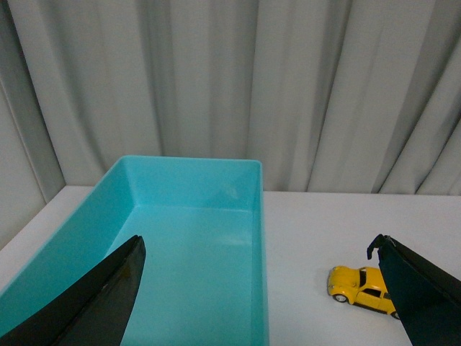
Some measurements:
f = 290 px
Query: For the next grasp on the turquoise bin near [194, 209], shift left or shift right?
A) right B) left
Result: B
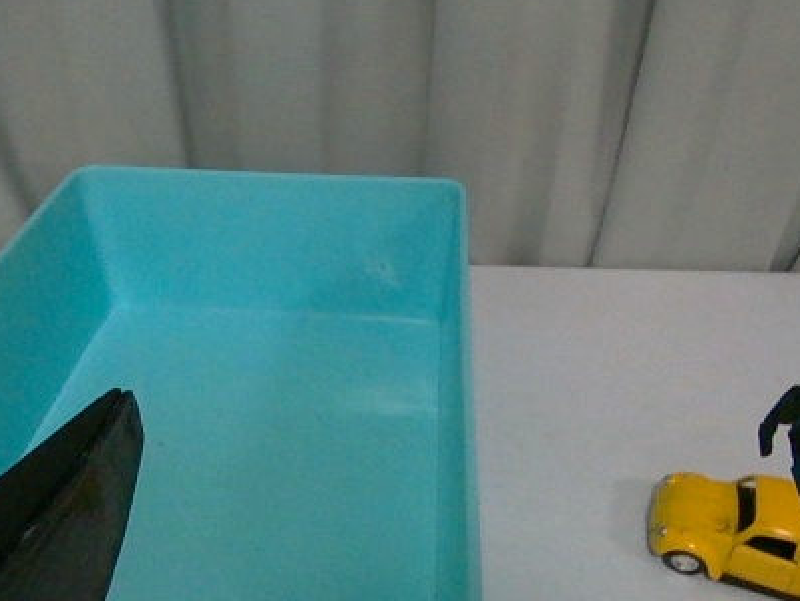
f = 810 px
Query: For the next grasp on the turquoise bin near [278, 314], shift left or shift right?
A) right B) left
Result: B
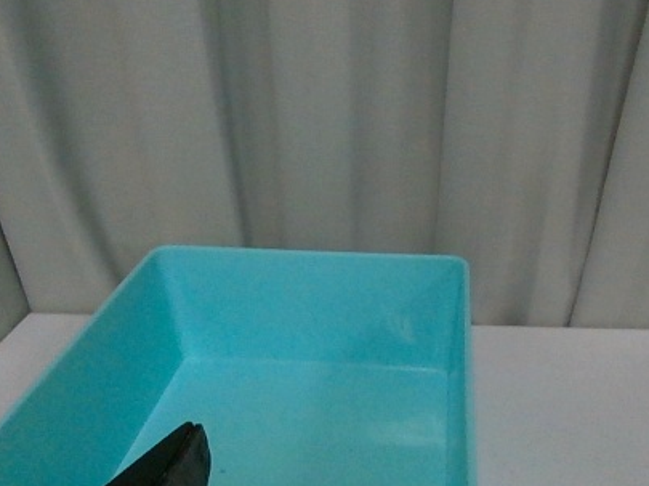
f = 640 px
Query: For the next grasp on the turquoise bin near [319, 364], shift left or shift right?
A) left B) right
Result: A
